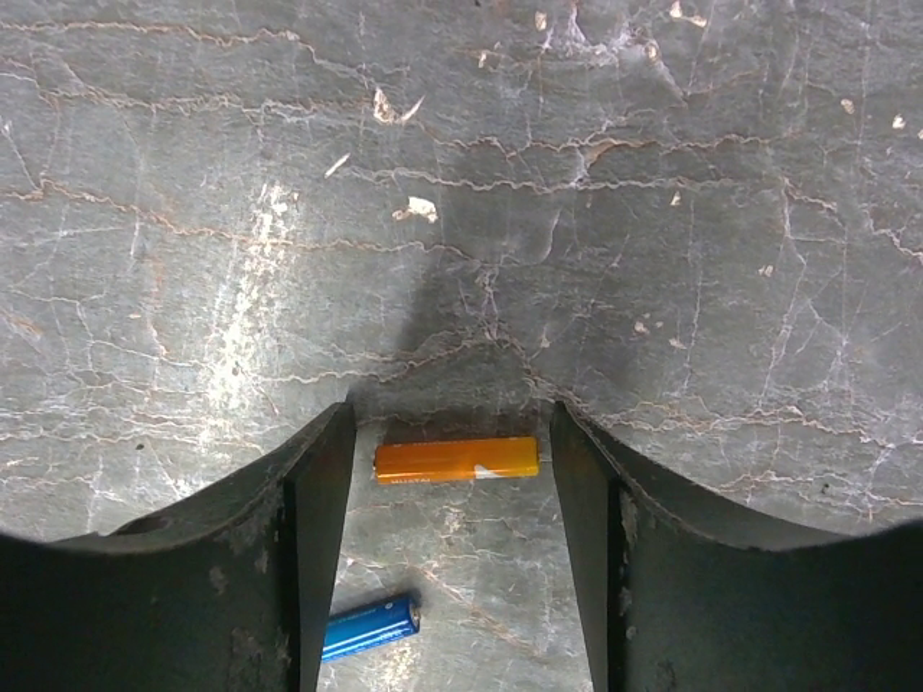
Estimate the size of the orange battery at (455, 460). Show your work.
True span ≈ 4.2 cm
Endpoints: (375, 465), (536, 455)
Apparent span = √((536 − 375)² + (465 − 455)²) = 161 px
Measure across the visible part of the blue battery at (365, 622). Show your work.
True span ≈ 1.0 cm
Endpoints: (362, 609), (373, 646)
Apparent span = √((373 − 362)² + (646 − 609)²) = 39 px
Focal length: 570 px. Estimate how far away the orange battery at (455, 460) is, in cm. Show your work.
Depth = focal length × true span / apparent span = 570 × 4.2 / 161 = 14.9 cm
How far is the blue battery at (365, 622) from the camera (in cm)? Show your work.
Depth = focal length × true span / apparent span = 570 × 1.0 / 39 = 14.6 cm
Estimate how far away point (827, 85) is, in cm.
13.3
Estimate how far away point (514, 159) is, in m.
0.138
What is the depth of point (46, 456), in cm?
15.7
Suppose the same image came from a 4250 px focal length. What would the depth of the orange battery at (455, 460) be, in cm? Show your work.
Depth = focal length × true span / apparent span = 4250 × 4.2 / 161 = 110.9 cm
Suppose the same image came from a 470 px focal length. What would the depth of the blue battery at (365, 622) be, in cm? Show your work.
Depth = focal length × true span / apparent span = 470 × 1.0 / 39 = 12.1 cm
